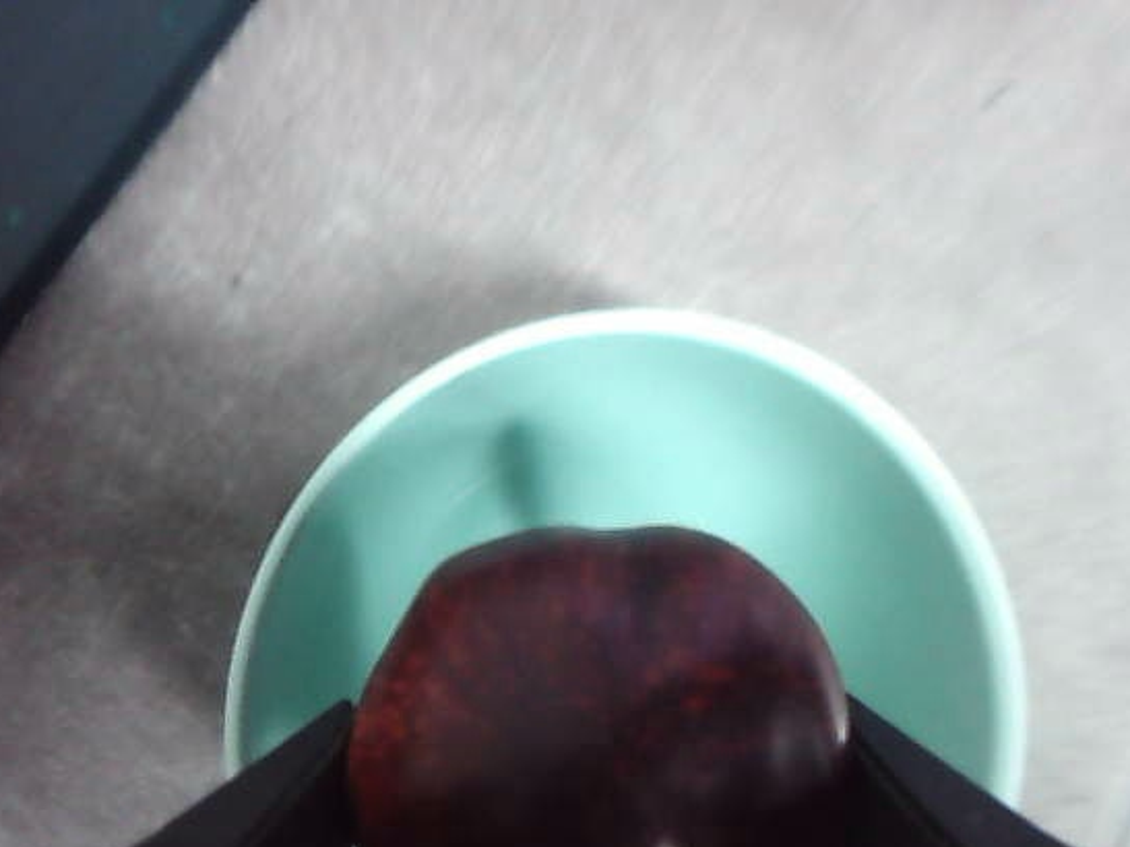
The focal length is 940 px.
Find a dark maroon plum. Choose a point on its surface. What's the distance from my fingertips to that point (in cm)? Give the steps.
Where the fingertips would meet: pixel (603, 722), depth ≈ 12.3 cm
Dark maroon plum: pixel (595, 759), depth ≈ 9.6 cm
Ahead = object depth − fingertip depth = 9.6 − 12.3 = -2.7 cm
Right of the fingertips ≈ -0.1 cm
Down from the fingertips ≈ -0.3 cm
Distance = √(ahead² + right² + down²) = √((-2.7)² + (-0.1)² + (-0.3)²) = 2.7 cm
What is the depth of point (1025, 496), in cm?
21.8
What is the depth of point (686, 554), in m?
0.11
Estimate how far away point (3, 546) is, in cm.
17.6
